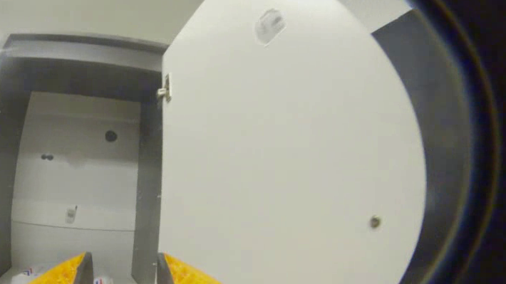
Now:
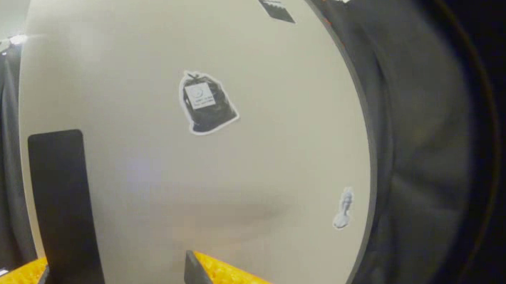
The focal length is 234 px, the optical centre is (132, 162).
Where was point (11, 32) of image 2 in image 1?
out of view
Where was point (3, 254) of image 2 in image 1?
out of view
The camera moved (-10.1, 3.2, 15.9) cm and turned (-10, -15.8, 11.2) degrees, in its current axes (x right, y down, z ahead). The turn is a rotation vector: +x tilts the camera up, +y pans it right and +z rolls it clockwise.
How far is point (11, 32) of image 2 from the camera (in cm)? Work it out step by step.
In image 1: out of view, so can't triangulate
Estimated depth ~ 88.9 cm
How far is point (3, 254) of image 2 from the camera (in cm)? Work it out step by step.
In image 1: out of view, so can't triangulate
Estimated depth ~ 66.0 cm
